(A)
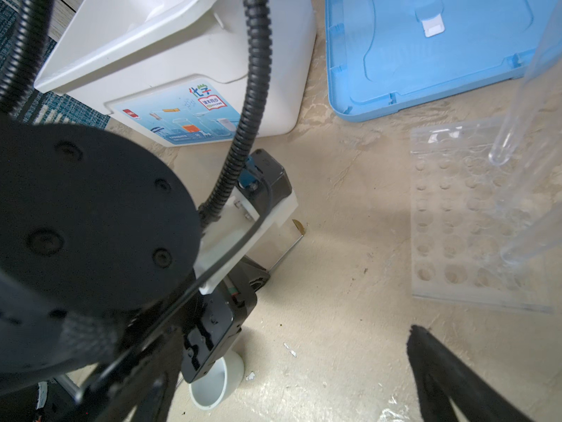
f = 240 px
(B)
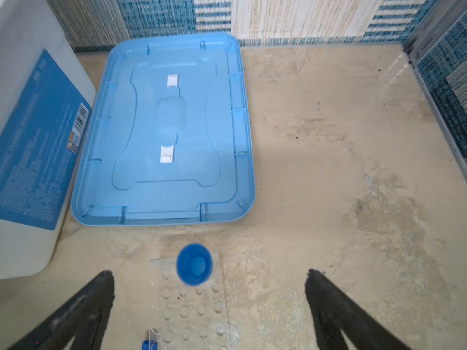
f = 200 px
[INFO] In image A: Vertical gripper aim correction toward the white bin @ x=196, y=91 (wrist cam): Up.
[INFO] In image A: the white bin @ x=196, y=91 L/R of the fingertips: Left.
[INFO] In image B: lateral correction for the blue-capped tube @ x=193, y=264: Left.
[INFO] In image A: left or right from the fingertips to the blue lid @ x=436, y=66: Right.
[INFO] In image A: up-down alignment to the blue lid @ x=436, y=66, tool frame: Up: 10 cm.
